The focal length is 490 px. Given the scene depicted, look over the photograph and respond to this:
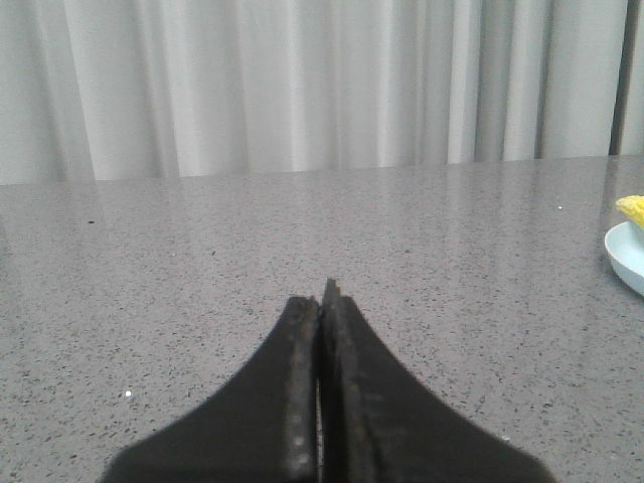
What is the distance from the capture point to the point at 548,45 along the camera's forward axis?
0.741 metres

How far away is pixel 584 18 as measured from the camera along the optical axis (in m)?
0.709

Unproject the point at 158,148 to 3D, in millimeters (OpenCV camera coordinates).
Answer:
(-251, -108, 756)

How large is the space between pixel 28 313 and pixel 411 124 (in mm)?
562

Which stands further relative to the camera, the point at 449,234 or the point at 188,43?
the point at 188,43

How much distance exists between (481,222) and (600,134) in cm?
38.6

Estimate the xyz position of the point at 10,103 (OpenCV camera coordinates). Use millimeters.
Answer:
(-448, -167, 714)

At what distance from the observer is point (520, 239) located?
1.473 ft

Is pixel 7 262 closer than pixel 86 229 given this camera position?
Yes

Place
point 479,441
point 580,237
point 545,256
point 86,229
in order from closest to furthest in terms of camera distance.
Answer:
1. point 479,441
2. point 545,256
3. point 580,237
4. point 86,229

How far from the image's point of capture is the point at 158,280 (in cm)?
40.2

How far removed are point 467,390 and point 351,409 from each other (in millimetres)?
207

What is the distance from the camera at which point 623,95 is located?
0.740 m

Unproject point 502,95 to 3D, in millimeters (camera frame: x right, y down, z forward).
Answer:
(271, -187, 748)

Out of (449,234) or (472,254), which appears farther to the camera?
(449,234)

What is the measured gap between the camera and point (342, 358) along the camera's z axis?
8.7 centimetres

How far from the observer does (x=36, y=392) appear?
27.3cm

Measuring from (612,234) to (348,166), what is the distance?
1.403ft

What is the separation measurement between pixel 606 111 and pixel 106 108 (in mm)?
736

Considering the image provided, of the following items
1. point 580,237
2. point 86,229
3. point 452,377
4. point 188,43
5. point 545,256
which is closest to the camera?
point 452,377

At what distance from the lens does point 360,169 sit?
747mm

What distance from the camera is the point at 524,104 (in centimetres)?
73.8

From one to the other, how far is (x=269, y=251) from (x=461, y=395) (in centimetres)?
23.9
